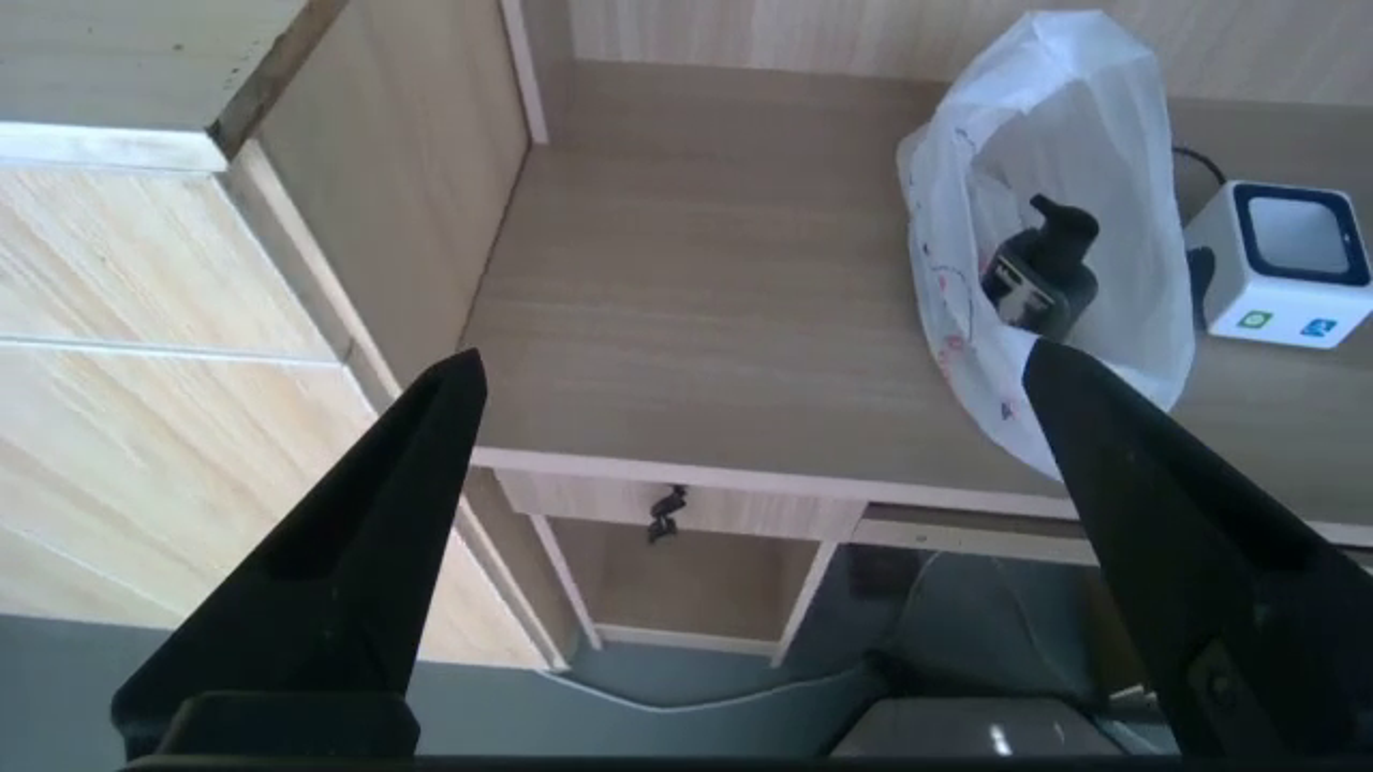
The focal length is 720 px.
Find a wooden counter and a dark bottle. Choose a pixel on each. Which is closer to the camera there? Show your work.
Wooden counter: at (687, 279), depth ≈ 58.6 cm
Dark bottle: at (1041, 258), depth ≈ 45.5 cm
Depths: 45.5 < 58.6
Closer: dark bottle
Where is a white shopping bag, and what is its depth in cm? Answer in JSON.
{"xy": [1116, 129], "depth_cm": 55.2}
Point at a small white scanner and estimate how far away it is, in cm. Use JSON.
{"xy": [1298, 264], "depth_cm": 52.6}
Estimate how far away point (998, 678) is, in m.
1.092
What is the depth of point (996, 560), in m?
1.195
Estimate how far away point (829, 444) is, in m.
0.502
